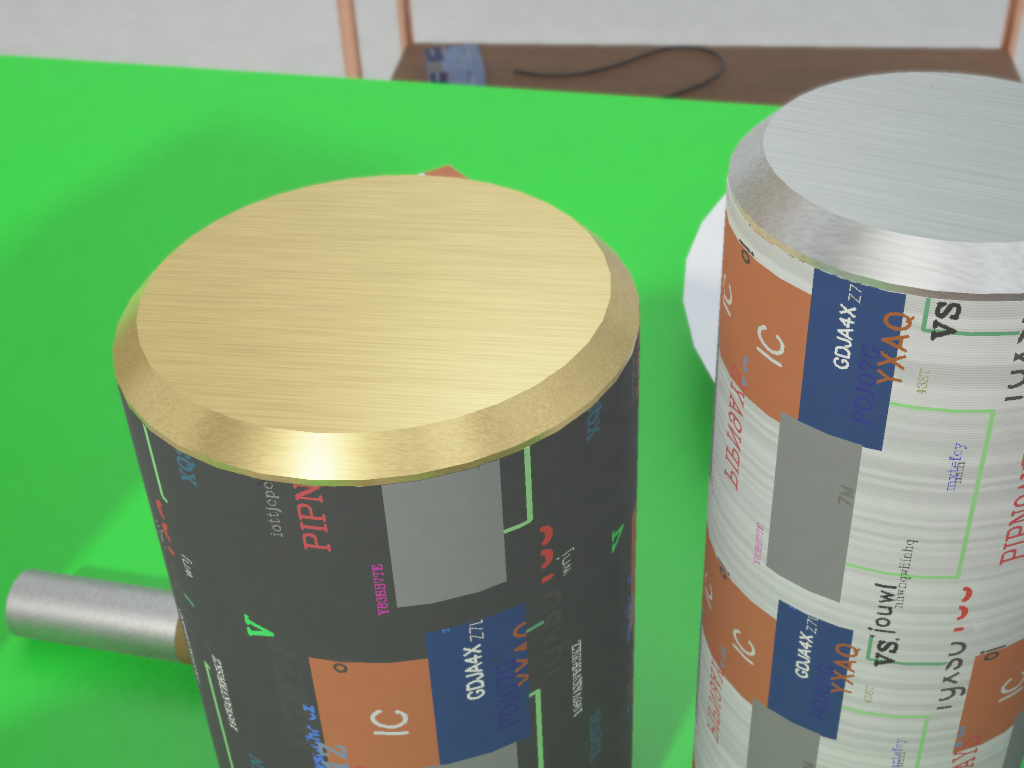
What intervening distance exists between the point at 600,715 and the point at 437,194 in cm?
8.5

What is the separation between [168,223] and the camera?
0.43 metres

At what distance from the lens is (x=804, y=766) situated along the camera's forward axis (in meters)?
0.20

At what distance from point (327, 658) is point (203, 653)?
27mm

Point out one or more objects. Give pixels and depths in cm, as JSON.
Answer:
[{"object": "battery", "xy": [97, 615], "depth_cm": 27.7}]

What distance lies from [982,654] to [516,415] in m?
0.07

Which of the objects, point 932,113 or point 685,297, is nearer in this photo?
point 932,113

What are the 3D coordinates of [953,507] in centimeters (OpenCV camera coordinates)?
(5.4, 1.5, 16.5)

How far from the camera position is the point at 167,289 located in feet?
0.63

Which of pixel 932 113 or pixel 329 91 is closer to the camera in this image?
pixel 932 113

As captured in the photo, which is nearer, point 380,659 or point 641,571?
point 380,659

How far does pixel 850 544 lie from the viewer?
172 mm

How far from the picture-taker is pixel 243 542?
0.571 ft

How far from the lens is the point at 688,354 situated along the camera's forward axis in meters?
0.36

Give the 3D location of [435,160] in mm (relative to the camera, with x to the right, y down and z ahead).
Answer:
(-26, -76, 459)

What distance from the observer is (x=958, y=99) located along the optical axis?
17.6 cm

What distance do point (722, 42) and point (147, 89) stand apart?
227.0cm

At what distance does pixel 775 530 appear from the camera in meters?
0.18
